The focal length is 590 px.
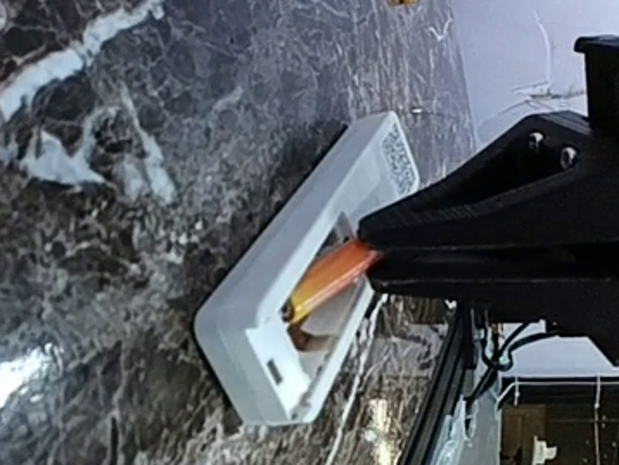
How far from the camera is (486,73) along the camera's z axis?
72.6cm

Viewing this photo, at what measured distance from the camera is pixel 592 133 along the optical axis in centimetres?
15.9

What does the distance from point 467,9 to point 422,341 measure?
0.50 meters

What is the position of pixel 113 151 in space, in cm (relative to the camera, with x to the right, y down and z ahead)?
(-3.9, -1.7, 11.4)

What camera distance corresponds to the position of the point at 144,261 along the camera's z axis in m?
0.12

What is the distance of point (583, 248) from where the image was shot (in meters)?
0.16

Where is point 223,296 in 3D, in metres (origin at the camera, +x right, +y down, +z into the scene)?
(-0.020, 0.015, 0.138)

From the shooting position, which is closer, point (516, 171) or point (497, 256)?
point (497, 256)

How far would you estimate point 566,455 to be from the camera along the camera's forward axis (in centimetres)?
383.1

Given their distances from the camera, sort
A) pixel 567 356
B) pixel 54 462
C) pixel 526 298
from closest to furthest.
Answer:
pixel 54 462
pixel 526 298
pixel 567 356

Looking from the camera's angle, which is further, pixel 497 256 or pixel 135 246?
pixel 497 256

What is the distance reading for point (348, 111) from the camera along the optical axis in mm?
253

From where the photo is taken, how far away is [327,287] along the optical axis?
15.3 cm

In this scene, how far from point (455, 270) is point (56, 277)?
10.6cm

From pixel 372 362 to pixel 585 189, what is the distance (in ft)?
0.49

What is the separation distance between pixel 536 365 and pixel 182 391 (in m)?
0.80

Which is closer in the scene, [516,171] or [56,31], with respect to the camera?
[56,31]

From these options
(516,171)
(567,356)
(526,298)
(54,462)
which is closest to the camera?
(54,462)

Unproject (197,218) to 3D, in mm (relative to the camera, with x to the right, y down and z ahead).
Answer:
(-27, -3, 141)

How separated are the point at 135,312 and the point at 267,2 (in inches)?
4.60

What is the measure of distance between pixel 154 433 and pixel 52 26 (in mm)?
87

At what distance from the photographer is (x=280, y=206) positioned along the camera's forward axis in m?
0.18

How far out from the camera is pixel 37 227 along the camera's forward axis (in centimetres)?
9.4
